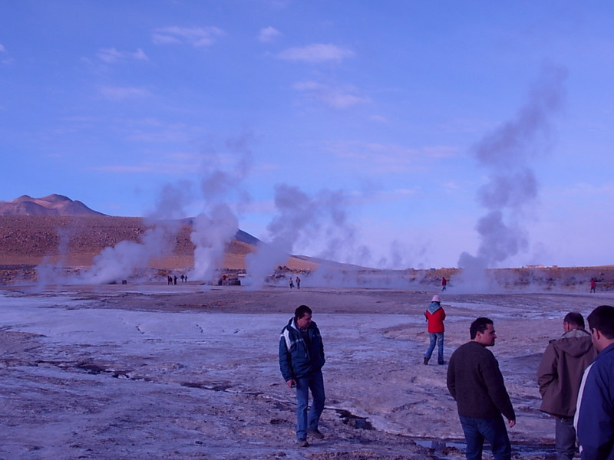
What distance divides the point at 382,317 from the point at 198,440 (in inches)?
724

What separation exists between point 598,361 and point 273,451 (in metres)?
4.86

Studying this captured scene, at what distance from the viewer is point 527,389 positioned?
40.7 ft

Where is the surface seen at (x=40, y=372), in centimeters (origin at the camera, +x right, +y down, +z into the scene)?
(-520, 279, 1348)

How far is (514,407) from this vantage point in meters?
11.0

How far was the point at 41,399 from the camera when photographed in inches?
424

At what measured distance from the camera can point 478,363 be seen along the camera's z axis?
602 cm

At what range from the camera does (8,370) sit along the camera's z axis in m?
13.6

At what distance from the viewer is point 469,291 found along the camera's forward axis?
54.9 m

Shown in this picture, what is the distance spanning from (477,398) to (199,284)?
6093 centimetres

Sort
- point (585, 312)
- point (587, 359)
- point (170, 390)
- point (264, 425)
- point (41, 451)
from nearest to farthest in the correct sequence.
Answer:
1. point (587, 359)
2. point (41, 451)
3. point (264, 425)
4. point (170, 390)
5. point (585, 312)

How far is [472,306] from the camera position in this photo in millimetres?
34406

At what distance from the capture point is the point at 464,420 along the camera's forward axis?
6.14m

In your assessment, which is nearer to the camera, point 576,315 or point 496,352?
point 576,315

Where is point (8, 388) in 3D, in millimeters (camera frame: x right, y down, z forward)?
(-5000, 2658, 11594)

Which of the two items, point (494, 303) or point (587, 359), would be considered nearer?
point (587, 359)

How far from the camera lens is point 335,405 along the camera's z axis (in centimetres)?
1106

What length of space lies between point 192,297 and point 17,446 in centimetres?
3349

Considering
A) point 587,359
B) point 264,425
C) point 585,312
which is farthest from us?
point 585,312

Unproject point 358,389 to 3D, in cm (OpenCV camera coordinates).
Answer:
(90, 281, 1218)

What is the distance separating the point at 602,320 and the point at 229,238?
2976 inches

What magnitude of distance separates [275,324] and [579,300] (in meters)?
22.4

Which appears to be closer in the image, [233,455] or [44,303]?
[233,455]
